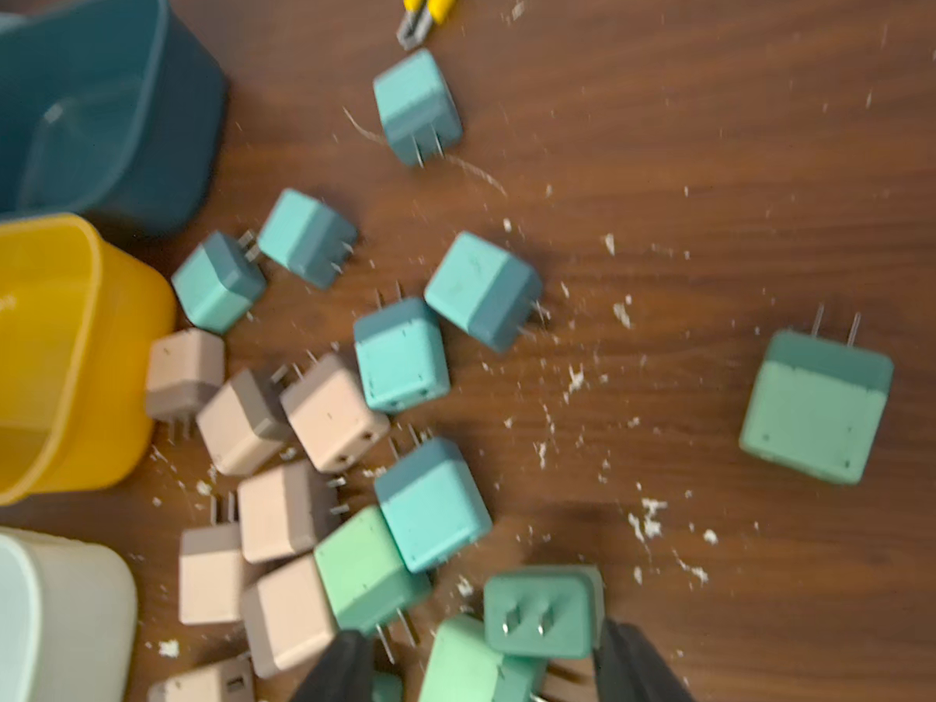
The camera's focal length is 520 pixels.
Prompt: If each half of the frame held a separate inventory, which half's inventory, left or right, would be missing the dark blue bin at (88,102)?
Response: right

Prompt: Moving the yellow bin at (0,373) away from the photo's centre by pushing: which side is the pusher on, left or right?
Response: right

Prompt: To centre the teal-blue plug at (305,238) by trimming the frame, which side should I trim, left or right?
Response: right

